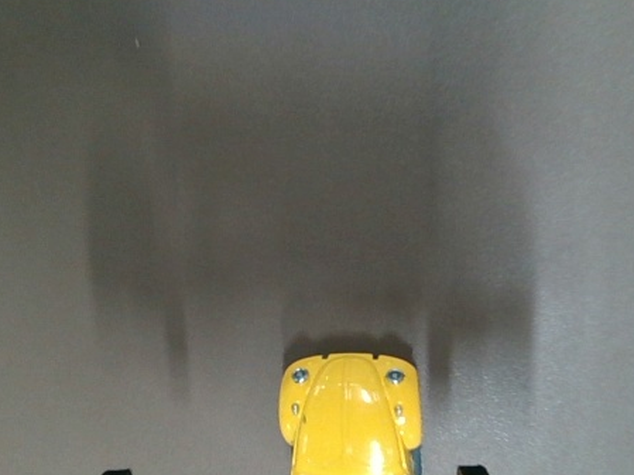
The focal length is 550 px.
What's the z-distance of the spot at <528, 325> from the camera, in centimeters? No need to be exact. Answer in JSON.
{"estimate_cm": 18}
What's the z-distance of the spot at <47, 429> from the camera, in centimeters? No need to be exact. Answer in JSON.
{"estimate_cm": 21}
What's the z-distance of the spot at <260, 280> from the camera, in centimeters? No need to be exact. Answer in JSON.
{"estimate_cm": 19}
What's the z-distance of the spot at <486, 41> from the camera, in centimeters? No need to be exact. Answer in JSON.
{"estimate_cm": 17}
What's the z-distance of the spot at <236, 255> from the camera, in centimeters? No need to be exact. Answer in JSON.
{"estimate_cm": 19}
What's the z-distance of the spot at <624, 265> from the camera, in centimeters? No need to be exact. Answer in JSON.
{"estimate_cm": 17}
